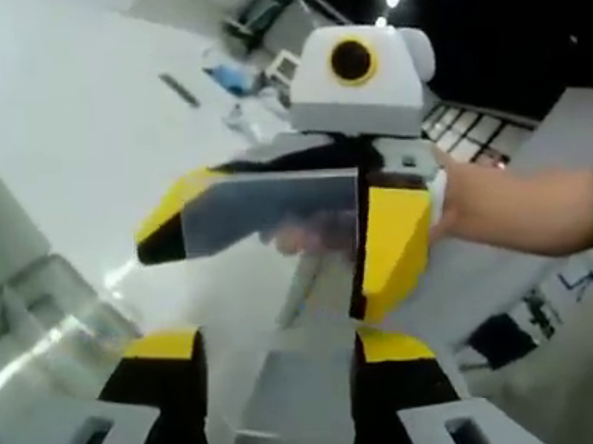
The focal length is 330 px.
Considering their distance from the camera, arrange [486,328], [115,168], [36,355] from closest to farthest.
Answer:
1. [36,355]
2. [115,168]
3. [486,328]

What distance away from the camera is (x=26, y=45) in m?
0.340

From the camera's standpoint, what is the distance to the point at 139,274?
27.7cm

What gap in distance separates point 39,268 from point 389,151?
0.732ft

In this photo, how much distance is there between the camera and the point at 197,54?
1017 mm

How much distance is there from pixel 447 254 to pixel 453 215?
231.8 centimetres

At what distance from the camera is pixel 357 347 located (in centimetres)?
9.7

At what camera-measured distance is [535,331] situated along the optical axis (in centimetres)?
140.4

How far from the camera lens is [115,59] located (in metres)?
0.543

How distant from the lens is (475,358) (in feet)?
4.198

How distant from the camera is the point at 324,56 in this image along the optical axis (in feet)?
0.542

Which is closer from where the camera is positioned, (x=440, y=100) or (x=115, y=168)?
(x=115, y=168)

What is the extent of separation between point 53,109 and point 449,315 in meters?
2.082

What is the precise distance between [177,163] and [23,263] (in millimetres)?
312

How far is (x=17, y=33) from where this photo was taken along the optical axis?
335mm

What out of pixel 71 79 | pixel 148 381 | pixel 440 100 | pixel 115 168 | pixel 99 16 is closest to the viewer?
pixel 148 381

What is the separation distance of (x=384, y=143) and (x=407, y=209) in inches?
3.55

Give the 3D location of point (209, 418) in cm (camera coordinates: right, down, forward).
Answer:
(-6.6, 16.2, 22.5)

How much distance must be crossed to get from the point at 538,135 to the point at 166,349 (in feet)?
9.561

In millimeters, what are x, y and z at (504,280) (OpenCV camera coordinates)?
(1175, 354, 1555)

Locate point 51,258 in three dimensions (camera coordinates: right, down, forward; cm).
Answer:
(-16.2, 2.9, 17.3)

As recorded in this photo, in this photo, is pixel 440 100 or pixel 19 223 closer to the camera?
pixel 19 223

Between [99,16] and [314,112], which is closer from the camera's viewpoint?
[314,112]
